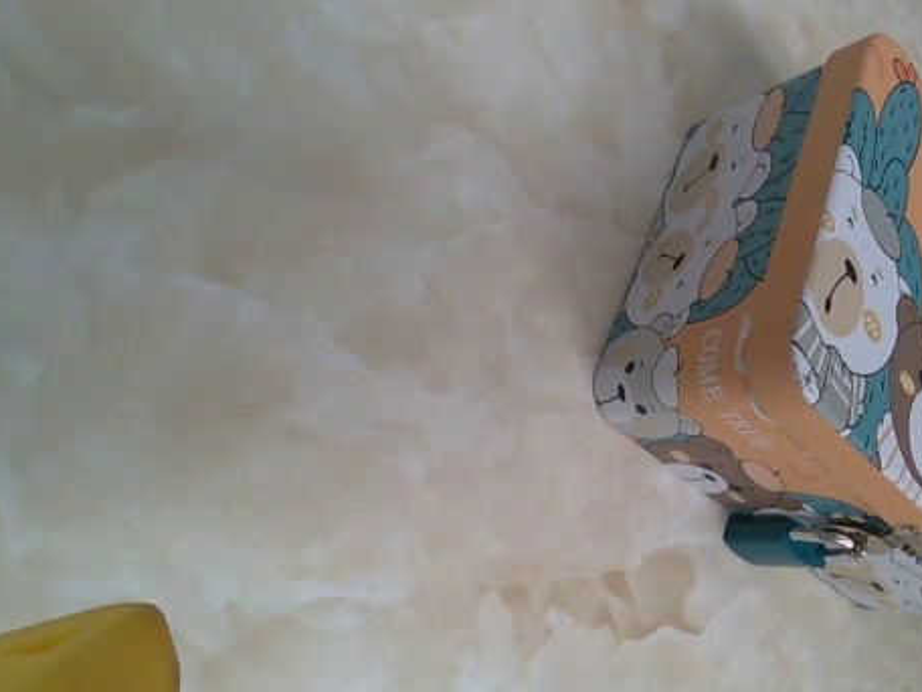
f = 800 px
Operator: find the forward offset of the cartoon-printed box seen at x=848, y=349 from the fingertips along the tool axis
A rough figure will do.
Robot: 111 mm in the pointing direction.
Operator: Lateral offset, tool tip to the cartoon-printed box seen at x=848, y=349? A rough figure will do.
Robot: It comes to 69 mm to the right.
